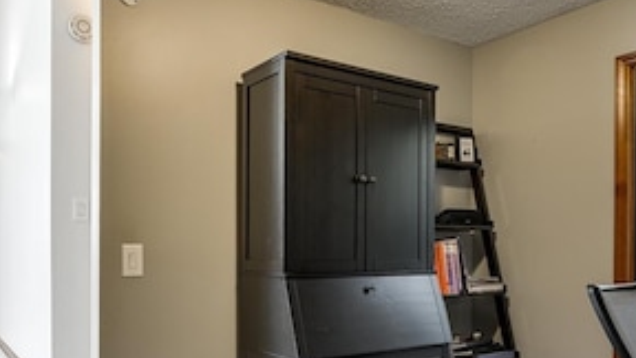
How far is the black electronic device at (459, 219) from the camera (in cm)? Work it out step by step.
Opposite edges: (435, 220), (489, 220)
True size: about 30.9 cm
Size in the image = 489 - 435 = 54 px
Focal length: about 560 px
Depth = focal length * true size / size in the image = 560 * 30.9 / 54 = 320.4 cm
